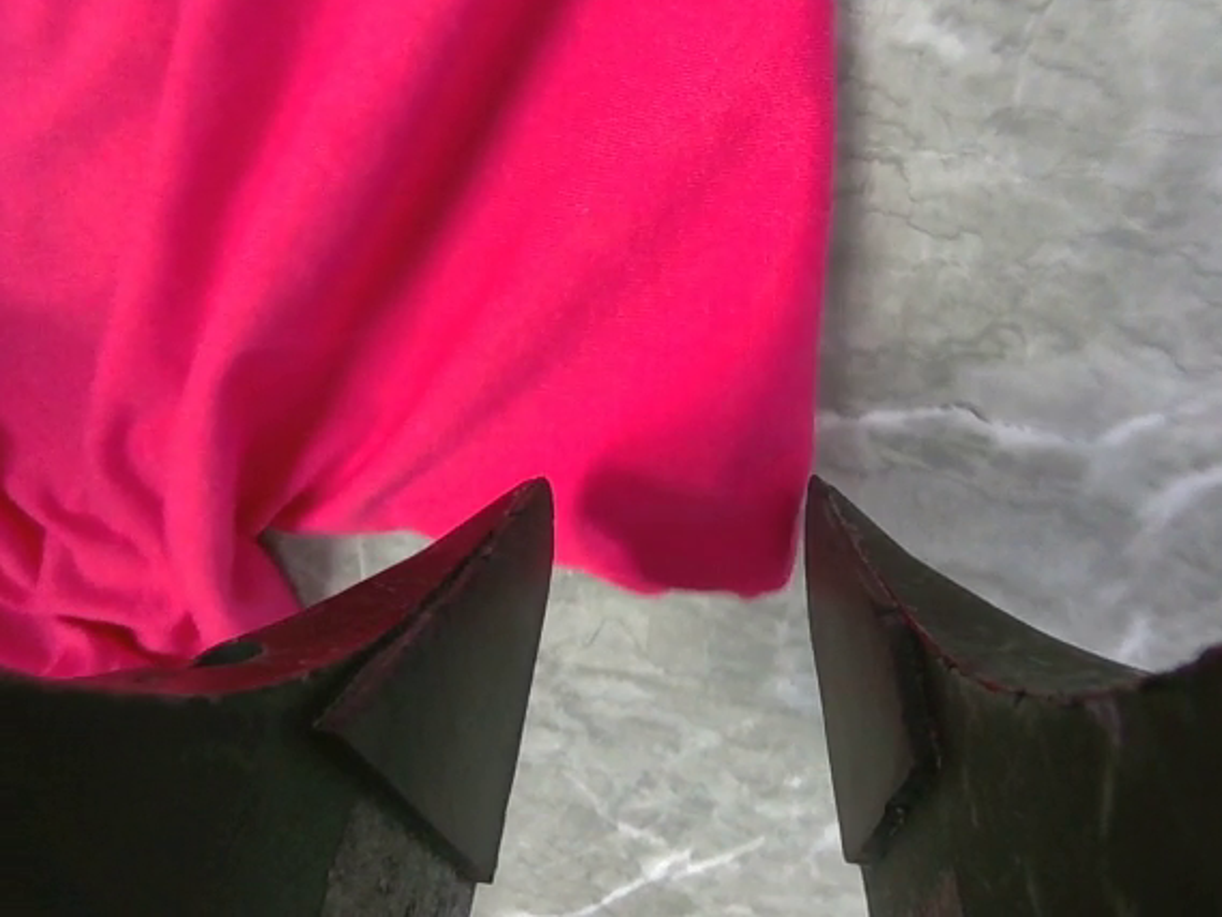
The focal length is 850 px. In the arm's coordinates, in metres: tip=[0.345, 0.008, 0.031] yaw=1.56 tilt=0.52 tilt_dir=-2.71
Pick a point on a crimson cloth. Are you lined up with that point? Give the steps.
Crimson cloth: pixel (417, 196)
Going straight down, the gripper lands at: (683, 483)
Error right in the image ≈ -0.050 m
Error up in the image ≈ 0.049 m
Image right, in the arm's axes = (cos(yaw), sin(yaw)) = (cos(1.56), sin(1.56)) = (0.011, 1.000)
Image up, in the arm's axes = (-sin(yaw), cos(yaw)) = (-1.000, 0.011)
Move = error right × image right + error up × image up = -0.050 × (0.011, 1.000) + 0.049 × (-1.000, 0.011) = (-0.050, -0.049) m
Target = tip + move = (0.345, 0.008) + (-0.050, -0.049) = (0.295, -0.041) m
Distance to move = √((-0.050)² + (-0.049)²) = 0.070 m
Lined up (within 0.02 m)? 0.070 ≥ 0.02, so no
